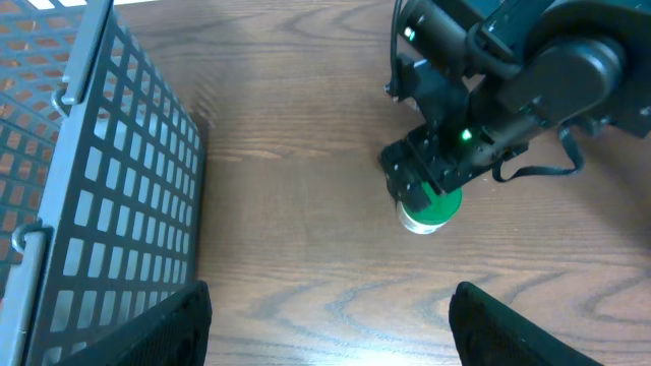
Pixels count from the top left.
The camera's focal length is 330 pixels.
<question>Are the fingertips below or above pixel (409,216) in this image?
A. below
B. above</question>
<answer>A. below</answer>
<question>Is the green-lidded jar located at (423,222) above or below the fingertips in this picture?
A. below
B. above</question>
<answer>B. above</answer>
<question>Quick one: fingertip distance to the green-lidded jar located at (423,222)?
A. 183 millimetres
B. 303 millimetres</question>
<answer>B. 303 millimetres</answer>
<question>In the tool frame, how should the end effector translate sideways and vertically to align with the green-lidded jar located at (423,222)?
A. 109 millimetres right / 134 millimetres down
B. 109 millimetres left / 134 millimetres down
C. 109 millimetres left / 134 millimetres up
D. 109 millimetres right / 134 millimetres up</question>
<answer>A. 109 millimetres right / 134 millimetres down</answer>
